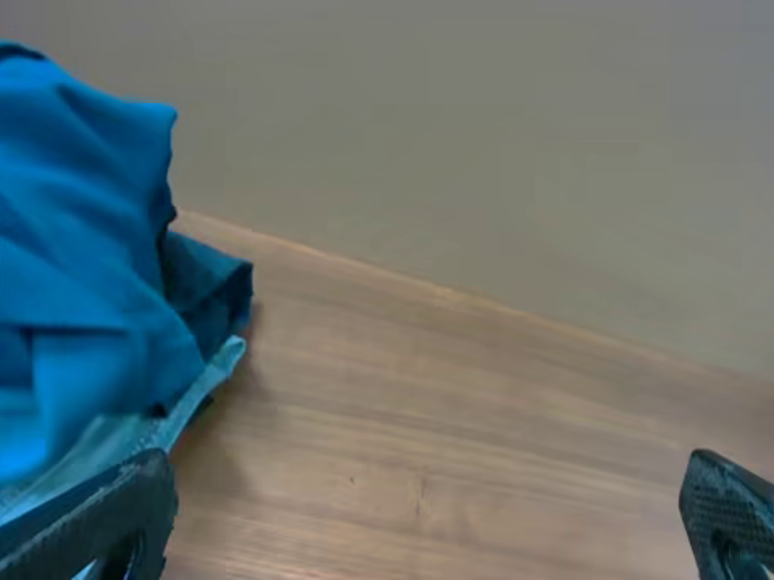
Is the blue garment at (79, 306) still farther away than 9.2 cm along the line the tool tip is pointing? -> Yes
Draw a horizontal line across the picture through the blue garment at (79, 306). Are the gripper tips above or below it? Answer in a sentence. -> The gripper tips appear below the blue garment at (79, 306) in the picture.
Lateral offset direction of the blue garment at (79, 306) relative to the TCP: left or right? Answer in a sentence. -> Horizontally, the blue garment at (79, 306) is offset from the gripper to the left.
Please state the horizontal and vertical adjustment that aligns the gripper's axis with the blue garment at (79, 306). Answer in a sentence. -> The in-plane displacement from the gripper axis to the blue garment at (79, 306) amounts to 14.9 cm to the left and 3.0 cm down.
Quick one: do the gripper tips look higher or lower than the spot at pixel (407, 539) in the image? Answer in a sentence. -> In the image, the gripper tips appear higher than the spot at pixel (407, 539).
